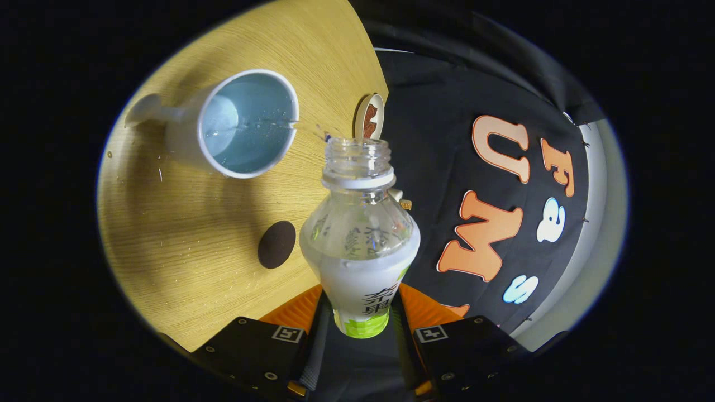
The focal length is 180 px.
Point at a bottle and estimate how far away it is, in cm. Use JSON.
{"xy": [360, 234], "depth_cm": 7.8}
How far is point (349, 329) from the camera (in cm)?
13.1
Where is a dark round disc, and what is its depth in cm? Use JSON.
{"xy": [276, 244], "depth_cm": 33.6}
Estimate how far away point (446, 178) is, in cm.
59.9
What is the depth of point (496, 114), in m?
0.519
